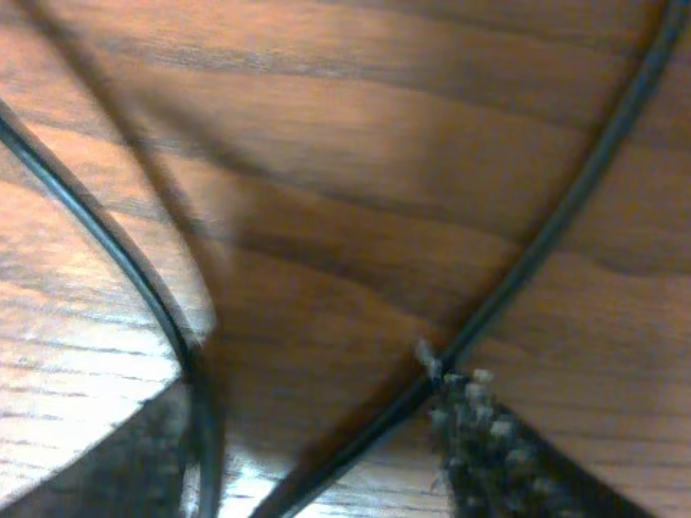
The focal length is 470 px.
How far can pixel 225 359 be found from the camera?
0.320ft

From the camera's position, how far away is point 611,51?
98 mm

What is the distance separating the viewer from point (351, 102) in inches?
3.79

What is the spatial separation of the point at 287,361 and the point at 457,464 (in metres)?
0.038

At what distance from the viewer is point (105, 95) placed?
0.094 m

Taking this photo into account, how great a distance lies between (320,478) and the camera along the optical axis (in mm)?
100

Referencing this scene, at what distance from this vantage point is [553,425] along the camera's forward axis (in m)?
0.102

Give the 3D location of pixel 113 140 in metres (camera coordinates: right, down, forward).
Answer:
(-0.049, -0.025, 0.094)

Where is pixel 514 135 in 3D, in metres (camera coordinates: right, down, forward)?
(0.034, -0.025, 0.098)

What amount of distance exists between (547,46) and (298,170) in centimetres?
5.7

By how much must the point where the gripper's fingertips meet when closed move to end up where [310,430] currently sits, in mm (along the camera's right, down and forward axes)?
(-1, 2, 5)

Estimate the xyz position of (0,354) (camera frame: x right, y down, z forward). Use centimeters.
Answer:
(-7.5, 2.1, 9.5)

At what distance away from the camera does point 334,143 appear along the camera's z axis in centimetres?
9.6

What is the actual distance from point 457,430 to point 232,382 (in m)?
0.046

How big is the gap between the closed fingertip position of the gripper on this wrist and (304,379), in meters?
0.010

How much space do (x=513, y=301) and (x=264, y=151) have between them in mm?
60

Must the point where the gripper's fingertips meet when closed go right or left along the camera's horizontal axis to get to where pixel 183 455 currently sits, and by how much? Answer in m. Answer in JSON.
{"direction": "left", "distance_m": 0.022}

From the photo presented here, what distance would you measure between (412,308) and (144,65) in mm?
75

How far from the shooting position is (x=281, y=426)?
0.099 metres

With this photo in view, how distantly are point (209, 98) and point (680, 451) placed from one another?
0.124m

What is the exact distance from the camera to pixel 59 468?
0.320ft
